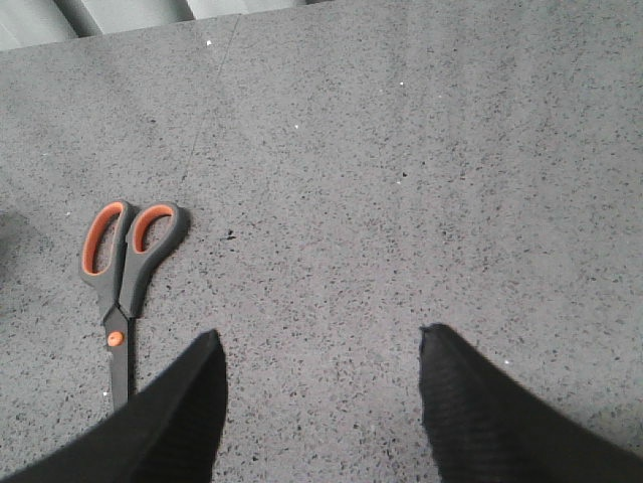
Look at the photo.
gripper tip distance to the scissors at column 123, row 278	10.4 in
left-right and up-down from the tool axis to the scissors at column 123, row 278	left: 5.4 in and down: 3.1 in
